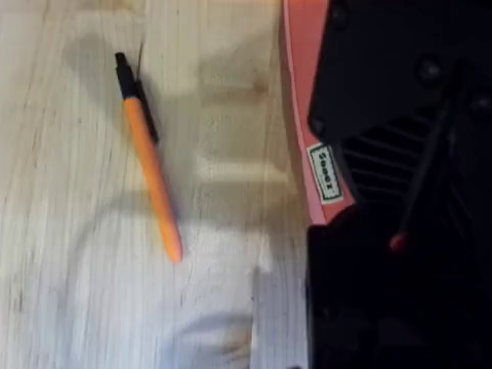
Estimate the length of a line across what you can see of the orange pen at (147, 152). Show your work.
Physical span ≈ 14.6 cm
Endpoints: (119, 53), (178, 262)
Span in pixels = √((178 − 119)² + (262 − 53)²) = 217 px
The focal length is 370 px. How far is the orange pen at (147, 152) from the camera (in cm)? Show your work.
Depth = focal length × physical span ÷ span in pixels = 370 × 14.6 ÷ 217 = 24.9 cm
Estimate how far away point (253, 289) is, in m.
0.252
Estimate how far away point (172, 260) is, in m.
0.245
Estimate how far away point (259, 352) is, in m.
0.248
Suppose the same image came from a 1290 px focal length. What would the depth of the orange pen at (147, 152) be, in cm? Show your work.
Depth = focal length × physical span ÷ span in pixels = 1290 × 14.6 ÷ 217 = 86.8 cm
